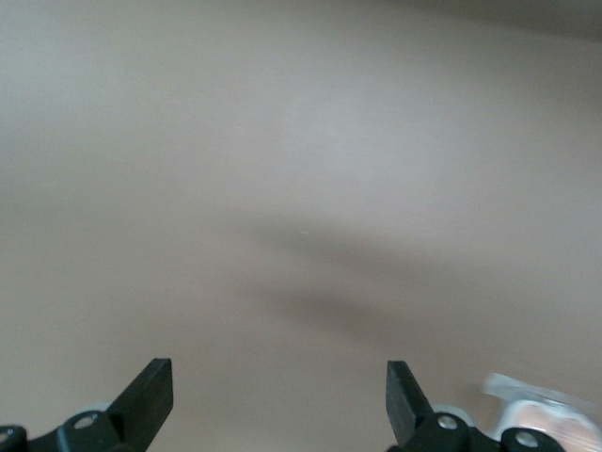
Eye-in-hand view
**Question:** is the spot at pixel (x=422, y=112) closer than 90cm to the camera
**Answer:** yes

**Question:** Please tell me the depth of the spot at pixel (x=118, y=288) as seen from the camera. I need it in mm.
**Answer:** Somewhere near 526mm.

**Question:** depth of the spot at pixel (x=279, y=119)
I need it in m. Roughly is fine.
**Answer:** 0.46m from the camera.

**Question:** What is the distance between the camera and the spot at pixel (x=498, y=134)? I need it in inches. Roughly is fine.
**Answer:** It's 17in away.

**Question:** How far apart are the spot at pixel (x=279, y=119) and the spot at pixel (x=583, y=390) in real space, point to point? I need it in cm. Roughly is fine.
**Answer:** Somewhere around 52cm.

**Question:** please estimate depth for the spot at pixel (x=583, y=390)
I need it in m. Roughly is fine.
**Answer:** Roughly 0.46m from the viewpoint.

